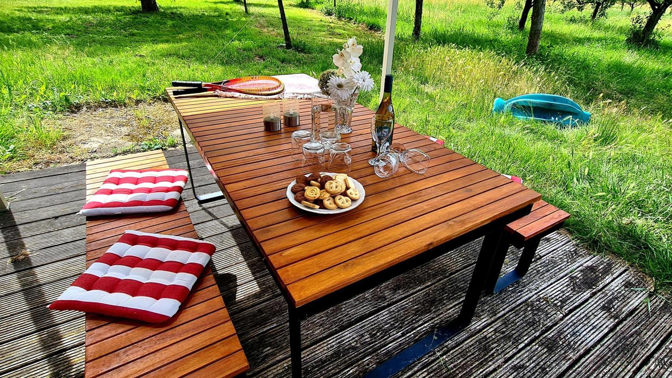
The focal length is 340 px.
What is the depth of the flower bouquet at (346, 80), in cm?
130.7
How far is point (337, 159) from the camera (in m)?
1.392
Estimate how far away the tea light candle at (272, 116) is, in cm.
173.0
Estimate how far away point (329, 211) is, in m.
1.090
